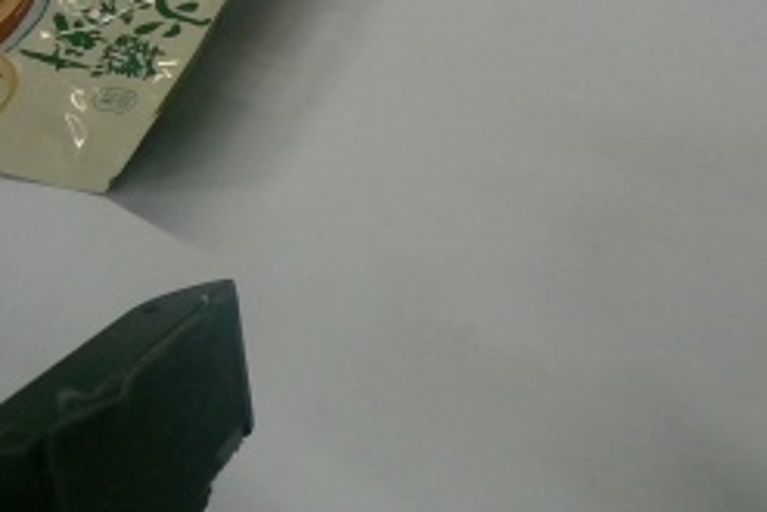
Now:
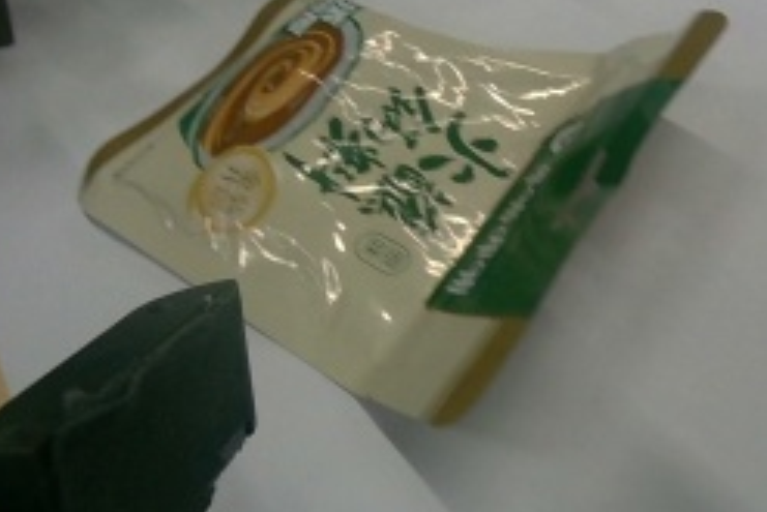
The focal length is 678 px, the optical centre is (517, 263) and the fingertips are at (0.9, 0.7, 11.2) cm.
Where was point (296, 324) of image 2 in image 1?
[57, 167]
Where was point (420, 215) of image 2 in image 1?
[141, 66]
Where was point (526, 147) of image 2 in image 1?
[219, 1]
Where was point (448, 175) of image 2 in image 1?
[160, 34]
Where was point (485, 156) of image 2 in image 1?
[189, 14]
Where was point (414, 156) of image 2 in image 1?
[130, 28]
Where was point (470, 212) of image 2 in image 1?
[180, 55]
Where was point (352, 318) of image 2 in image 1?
[97, 150]
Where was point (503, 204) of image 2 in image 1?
[204, 43]
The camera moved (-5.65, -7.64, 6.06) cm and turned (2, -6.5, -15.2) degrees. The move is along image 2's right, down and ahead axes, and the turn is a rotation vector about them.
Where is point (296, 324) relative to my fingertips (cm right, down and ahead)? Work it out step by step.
Same point in image 1: (57, 167)
Lens distortion: small
Without the rotation = (57, 167) rotated by (-2, 6.5, 15.2) degrees = (198, 97)
Parallax in y = 97 - 324 = -227 px
Pixels from centre = 97 - 263 = -166 px
Depth = (focal length * move down - pixels from centre * move ahead) / parallax = (678 * (-7.64) - (-166) * 6.06) / (-227) = (-5179.92 - (-1005.96)) / (-227) = -4173.96 / (-227) = 18.4 cm
Right of the camera = (x - centre x) * depth / focal length = (296 - 517) * 18.4 / 678 = -6.0 cm
Down from the camera = (y - centre y) * depth / focal length = (324 - 263) * 18.4 / 678 = 1.7 cm
Offset = (right, down, depth) - fingertips = (-6.0, 1.7, 18.4) - (0.9, 0.7, 11.2) = (-6.9, 1.0, 7.2) cm
Would closing now pinch that exact spot? no
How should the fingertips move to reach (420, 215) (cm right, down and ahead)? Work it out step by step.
Same point in image 1: (141, 66)
Lens distortion: small
Without the rotation = (141, 66) rotated by (-2, 6.5, 15.2) degrees = (295, 24)
Parallax in y = 24 - 215 = -191 px
Pixels from centre = 24 - 263 = -239 px
Depth = (focal length * move down - pixels from centre * move ahead) / parallax = (678 * (-7.64) - (-239) * 6.06) / (-191) = (-5179.92 - (-1448.34)) / (-191) = -3731.58 / (-191) = 19.5 cm
Right of the camera = (x - centre x) * depth / focal length = (420 - 517) * 19.5 / 678 = -2.8 cm
Down from the camera = (y - centre y) * depth / focal length = (215 - 263) * 19.5 / 678 = -1.4 cm
Offset = (right, down, depth) - fingertips = (-2.8, -1.4, 19.5) - (0.9, 0.7, 11.2) = (-3.7, -2.1, 8.3) cm
Would closing now pinch that exact spot? no
